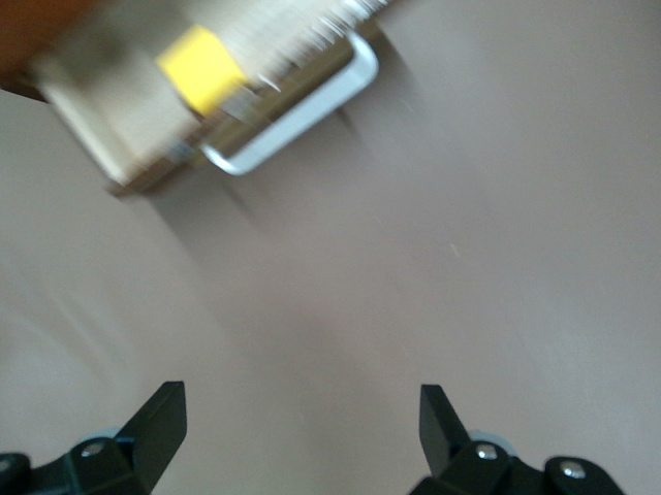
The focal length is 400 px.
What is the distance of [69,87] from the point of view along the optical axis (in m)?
0.352

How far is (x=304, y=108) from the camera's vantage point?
340 mm

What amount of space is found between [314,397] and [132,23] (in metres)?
0.480

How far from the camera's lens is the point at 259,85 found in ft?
1.049

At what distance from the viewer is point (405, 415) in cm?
54.4

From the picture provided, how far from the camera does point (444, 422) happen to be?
0.119 meters

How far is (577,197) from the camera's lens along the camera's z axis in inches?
19.50

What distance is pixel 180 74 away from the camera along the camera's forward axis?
326mm

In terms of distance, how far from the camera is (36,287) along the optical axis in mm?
549

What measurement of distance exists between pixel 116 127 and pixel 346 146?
0.840 ft

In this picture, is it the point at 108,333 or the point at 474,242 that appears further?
the point at 108,333

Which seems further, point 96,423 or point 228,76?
point 96,423

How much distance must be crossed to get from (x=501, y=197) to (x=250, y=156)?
1.054ft

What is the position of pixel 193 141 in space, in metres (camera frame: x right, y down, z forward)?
(-0.111, -0.085, 0.316)

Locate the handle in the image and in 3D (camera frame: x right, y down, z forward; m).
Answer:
(301, 118), at (-0.028, -0.113, 0.344)

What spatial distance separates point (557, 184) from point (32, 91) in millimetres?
558

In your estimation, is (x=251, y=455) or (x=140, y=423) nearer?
(x=140, y=423)

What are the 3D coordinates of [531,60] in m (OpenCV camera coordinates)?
(0.239, -0.228, 0.478)
